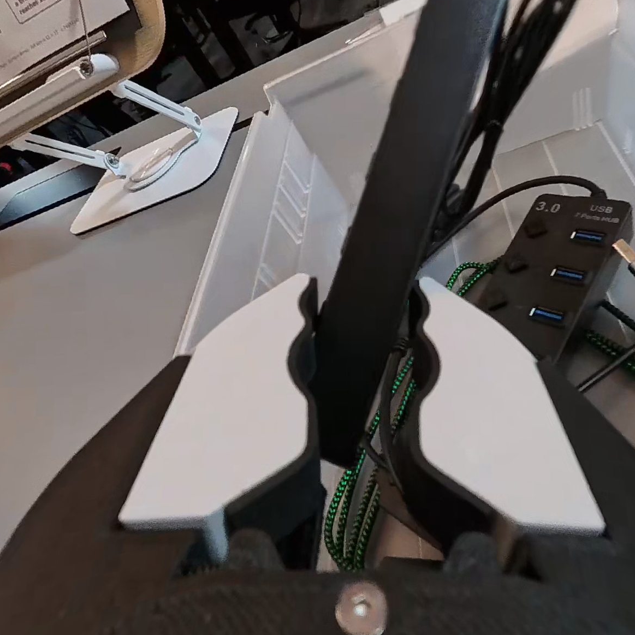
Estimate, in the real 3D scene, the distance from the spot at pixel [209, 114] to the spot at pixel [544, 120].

roughly 48.0 centimeters

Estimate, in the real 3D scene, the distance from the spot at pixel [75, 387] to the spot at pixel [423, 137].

roughly 35.9 centimeters

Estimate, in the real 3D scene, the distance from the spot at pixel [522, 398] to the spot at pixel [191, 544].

roughly 6.2 centimeters

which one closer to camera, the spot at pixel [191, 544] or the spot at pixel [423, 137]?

Going with the spot at pixel [191, 544].

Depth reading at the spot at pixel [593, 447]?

Depth: 7.1 centimeters.

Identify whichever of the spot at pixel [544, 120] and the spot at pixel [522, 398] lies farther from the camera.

Looks like the spot at pixel [544, 120].

